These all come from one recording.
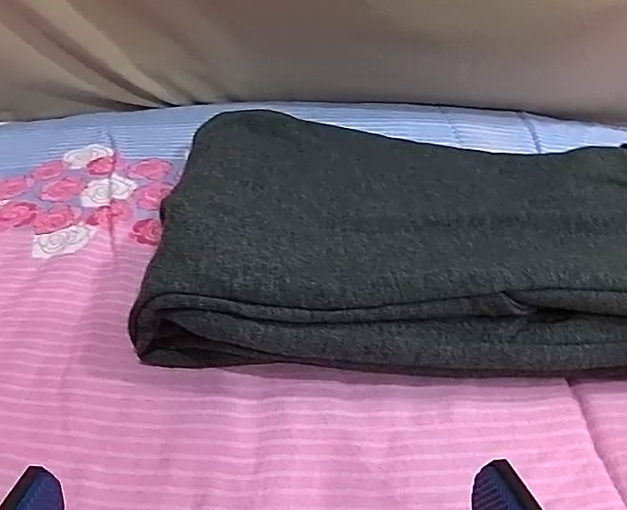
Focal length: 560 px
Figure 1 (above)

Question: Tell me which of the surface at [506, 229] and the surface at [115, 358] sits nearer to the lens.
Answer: the surface at [115, 358]

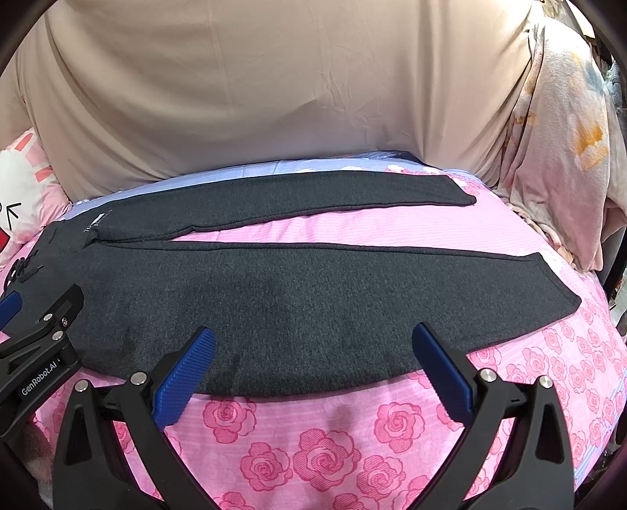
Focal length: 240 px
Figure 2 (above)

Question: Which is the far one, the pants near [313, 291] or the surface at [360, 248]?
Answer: the surface at [360, 248]

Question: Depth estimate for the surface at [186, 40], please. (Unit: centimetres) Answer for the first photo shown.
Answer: 39.8 centimeters

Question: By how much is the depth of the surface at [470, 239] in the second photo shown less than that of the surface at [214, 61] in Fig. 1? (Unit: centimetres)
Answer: 13.0 centimeters

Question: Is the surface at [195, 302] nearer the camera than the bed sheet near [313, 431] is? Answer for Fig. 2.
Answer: no

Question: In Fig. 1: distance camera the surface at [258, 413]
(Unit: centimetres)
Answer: 19.2 centimeters

